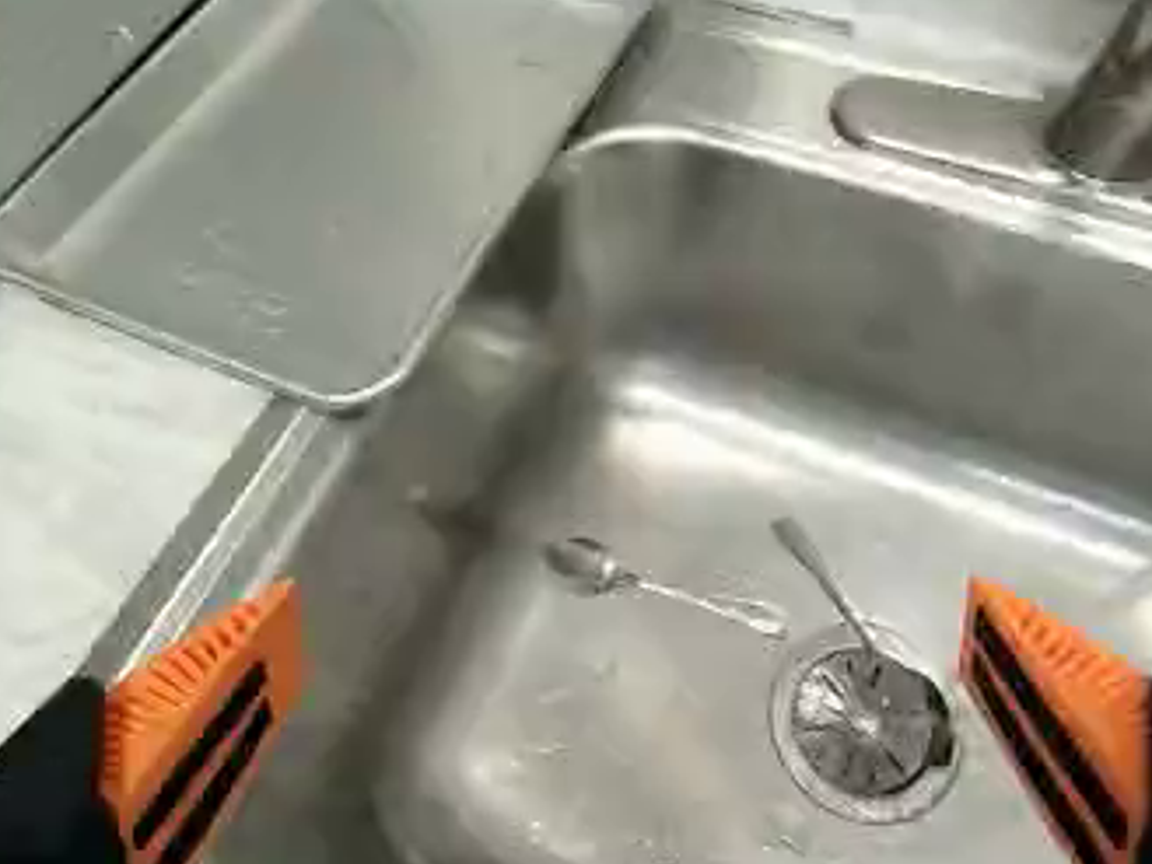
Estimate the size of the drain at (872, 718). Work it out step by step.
True size ~ 10.0 cm
Edges: (803, 788), (919, 672)
Size in the image = sqrt((919 - 803)**2 + (788 - 672)**2) = 164 px
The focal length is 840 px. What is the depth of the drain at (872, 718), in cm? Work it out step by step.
Depth = focal length * true size / size in the image = 840 * 10.0 / 164 = 51.2 cm
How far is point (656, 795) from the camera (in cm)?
48.8
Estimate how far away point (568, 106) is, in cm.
45.0
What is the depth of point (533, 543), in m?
0.54
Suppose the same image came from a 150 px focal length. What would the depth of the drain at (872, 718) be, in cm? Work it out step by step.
Depth = focal length * true size / size in the image = 150 * 10.0 / 164 = 9.1 cm
